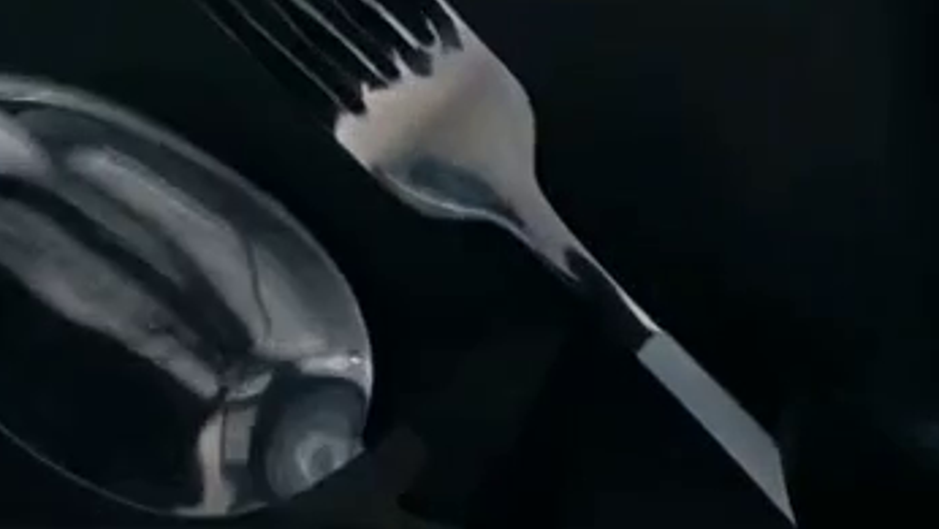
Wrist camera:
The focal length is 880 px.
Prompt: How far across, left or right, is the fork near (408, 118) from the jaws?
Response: Left by 33 millimeters.

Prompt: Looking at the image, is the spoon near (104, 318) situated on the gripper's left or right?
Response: Left.

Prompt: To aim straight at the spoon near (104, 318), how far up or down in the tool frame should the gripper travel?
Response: Up by 8 millimeters.

